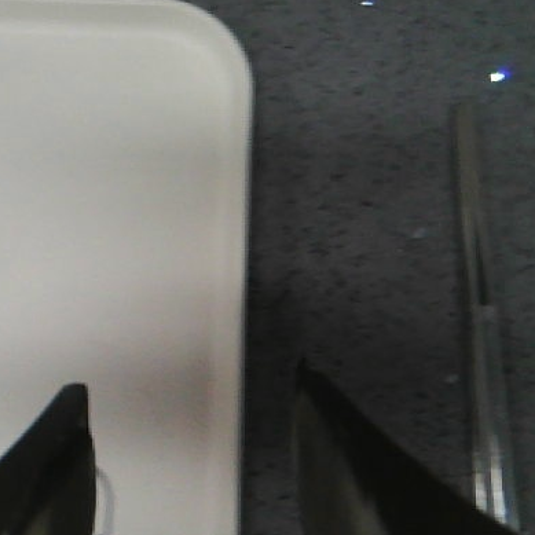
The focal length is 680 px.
Want the white plate at column 55, row 234 closer to the image centre? Push it from which side, right or left?
Answer:
left
Which side edge of the frame is the white plate at column 55, row 234 farthest from: right or left?
Answer:
right
